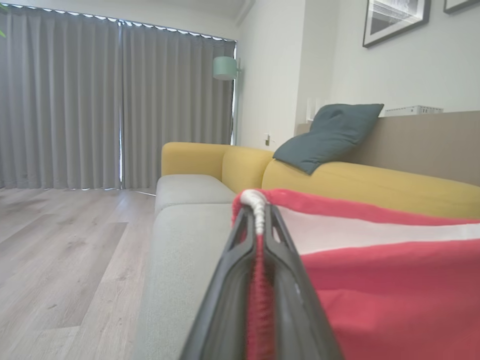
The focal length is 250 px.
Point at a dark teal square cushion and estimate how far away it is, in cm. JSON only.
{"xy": [333, 137], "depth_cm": 108.8}
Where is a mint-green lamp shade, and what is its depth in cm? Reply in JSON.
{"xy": [224, 68], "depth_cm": 283.1}
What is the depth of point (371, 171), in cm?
81.2
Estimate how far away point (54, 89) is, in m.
2.78
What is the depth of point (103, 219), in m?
2.10
